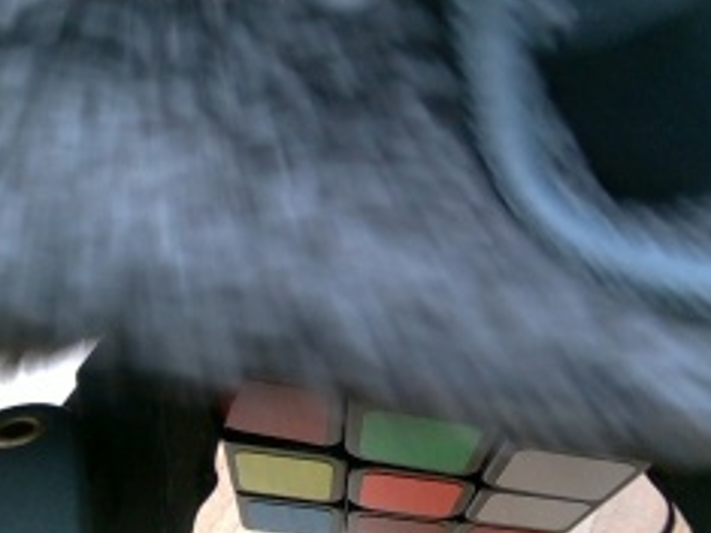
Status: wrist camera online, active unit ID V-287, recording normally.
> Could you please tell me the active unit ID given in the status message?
V-287
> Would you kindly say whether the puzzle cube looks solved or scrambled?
It looks scrambled.
> What's the camera's distance to the point at (x=25, y=228) (meters)? No need to be exact.
0.06 m
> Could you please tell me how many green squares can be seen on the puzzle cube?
There is one green square visible.
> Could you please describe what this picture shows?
A blurry, greyish-blue furry object fills most of the view, with part of a multicoloured puzzle cube below it and a dark blue item with a metal-rimmed hole at the lower left.
> closest to cam between the multicoloured plastic puzzle cube at (x=412, y=476) and the point at (x=101, y=155)?
the point at (x=101, y=155)
